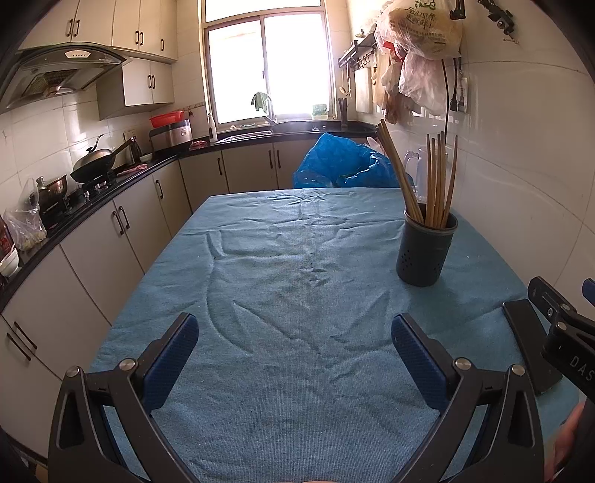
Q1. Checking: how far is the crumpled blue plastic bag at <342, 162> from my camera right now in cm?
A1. 86.5 cm

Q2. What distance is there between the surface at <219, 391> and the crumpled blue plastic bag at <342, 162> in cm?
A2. 87.8 cm

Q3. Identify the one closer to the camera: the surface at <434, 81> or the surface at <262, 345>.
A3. the surface at <262, 345>

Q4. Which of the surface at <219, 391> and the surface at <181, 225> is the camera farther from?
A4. the surface at <181, 225>

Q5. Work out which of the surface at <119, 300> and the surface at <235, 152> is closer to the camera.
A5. the surface at <119, 300>

